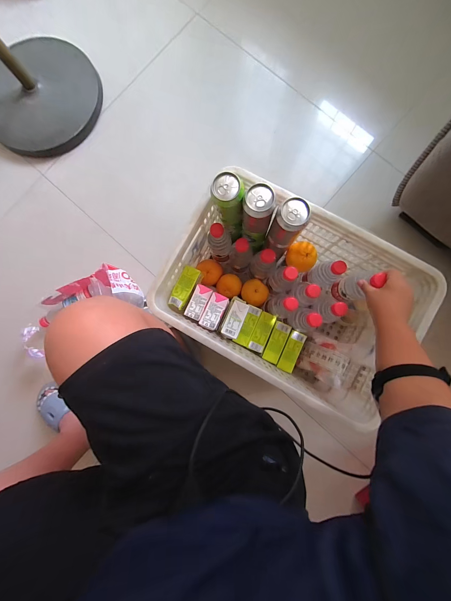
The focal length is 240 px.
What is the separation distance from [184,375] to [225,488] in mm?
148

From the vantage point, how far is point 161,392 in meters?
0.309

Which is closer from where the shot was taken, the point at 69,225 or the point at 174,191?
the point at 174,191

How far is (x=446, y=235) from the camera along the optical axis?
741 millimetres

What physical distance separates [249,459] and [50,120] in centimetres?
111.9

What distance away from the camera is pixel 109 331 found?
307mm

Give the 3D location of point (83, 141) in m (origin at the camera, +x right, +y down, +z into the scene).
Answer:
(-0.485, -0.546, 0.829)

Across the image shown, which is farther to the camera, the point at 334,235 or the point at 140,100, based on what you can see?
the point at 140,100

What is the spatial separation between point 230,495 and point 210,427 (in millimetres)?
80

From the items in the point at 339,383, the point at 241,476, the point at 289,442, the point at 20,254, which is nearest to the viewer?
the point at 241,476

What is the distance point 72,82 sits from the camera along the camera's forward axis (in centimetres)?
78.9

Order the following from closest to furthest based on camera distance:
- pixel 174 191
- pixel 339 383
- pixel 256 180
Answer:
pixel 256 180 → pixel 339 383 → pixel 174 191

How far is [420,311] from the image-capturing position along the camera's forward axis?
0.501m

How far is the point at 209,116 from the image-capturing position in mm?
845

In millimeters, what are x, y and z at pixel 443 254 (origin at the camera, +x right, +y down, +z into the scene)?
(700, -149, 776)

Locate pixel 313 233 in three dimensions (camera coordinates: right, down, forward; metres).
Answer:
(0.211, -0.160, 0.580)

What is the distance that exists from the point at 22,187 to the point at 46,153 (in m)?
0.154

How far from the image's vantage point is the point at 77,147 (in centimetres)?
83.0

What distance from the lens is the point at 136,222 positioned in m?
0.849

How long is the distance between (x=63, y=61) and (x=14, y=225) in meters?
0.569

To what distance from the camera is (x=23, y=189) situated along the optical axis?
84.9 centimetres

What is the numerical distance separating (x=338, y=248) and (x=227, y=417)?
46.7 cm

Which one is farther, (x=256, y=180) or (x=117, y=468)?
(x=256, y=180)
